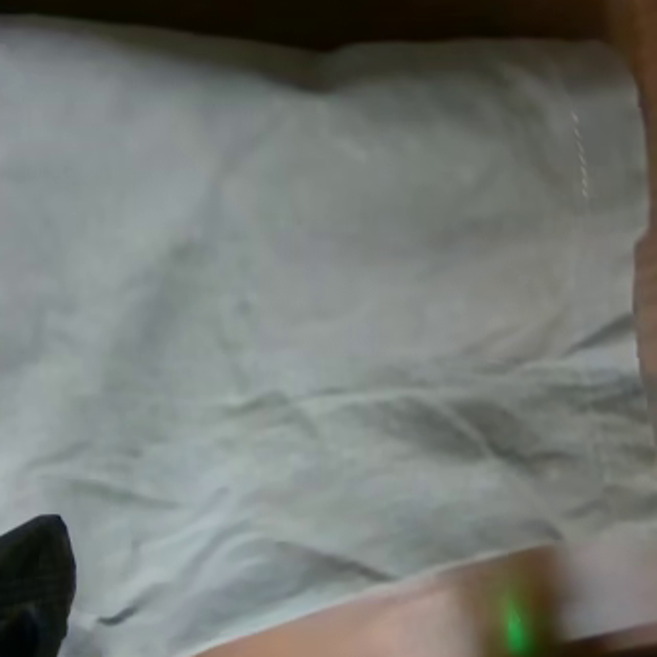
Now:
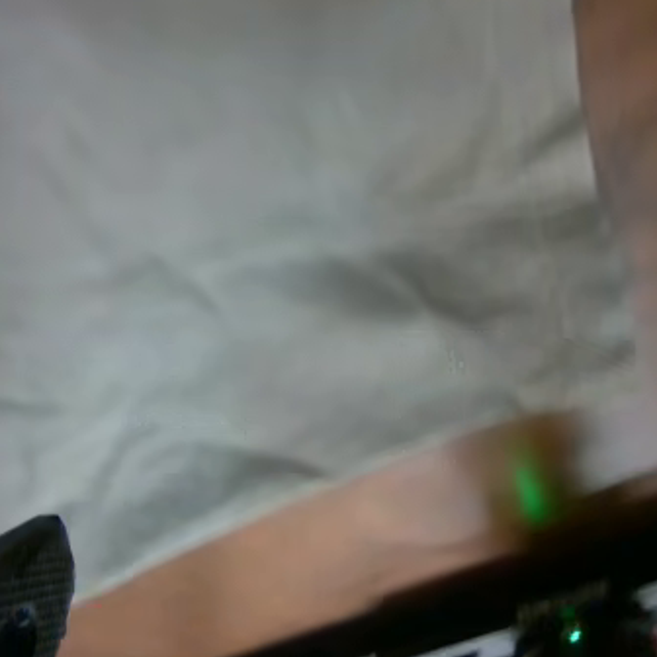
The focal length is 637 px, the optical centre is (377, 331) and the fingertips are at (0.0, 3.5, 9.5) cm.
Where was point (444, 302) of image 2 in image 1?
[505, 447]
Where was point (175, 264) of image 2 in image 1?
[292, 397]
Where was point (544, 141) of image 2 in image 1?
[600, 333]
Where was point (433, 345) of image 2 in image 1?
[492, 479]
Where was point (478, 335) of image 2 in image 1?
[530, 474]
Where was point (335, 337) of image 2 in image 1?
[411, 465]
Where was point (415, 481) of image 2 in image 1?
[427, 613]
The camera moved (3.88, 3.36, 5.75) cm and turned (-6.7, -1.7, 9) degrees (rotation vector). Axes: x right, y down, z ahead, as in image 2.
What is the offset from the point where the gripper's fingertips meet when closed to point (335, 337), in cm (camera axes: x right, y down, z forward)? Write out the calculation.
Same point in image 1: (411, 465)
Lens distortion: small
Without the rotation = (411, 465) rotated by (6.7, 1.7, -9) degrees = (444, 381)
Parallax in x = 444 − 335 = 109 px
Pixels from centre = 444 − 377 = 67 px
Depth = (focal length × move right − pixels from centre × move ahead) / parallax = (637 × 3.88 − 67 × 5.75) / 109 = (2471.56 − 385.25) / 109 = 2086.31 / 109 = 19.1 cm
Right of the camera = (x − centre x) × depth / focal length = (335 − 377) × 19.1 / 637 = -1.3 cm
Down from the camera = (y − centre y) × depth / focal length = (337 − 331) × 19.1 / 637 = 0.2 cm
Offset = (right, down, depth) − fingertips = (-1.3, 0.2, 19.1) − (0.0, 3.5, 9.5) = (-1.3, -3.3, 9.6) cm
Between the fingers? no
